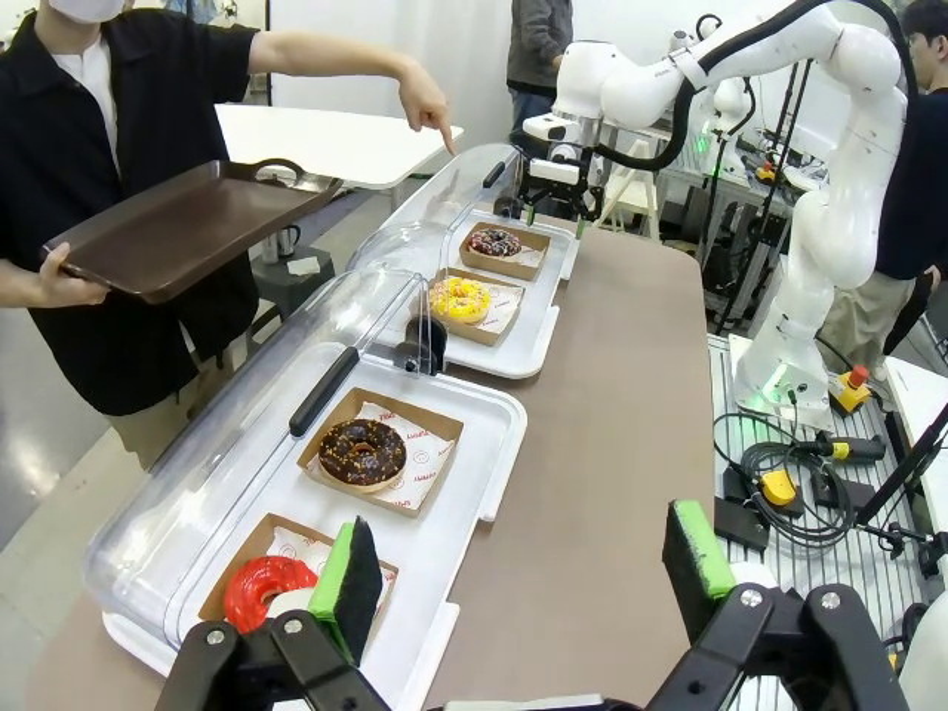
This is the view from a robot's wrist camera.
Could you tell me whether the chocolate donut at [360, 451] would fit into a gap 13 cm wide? yep
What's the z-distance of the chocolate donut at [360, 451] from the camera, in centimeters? It's roughly 55.2 cm from the lens.
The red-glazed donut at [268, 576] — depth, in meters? 0.424 m.
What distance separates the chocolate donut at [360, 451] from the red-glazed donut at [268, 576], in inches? They're about 6.7 in apart.
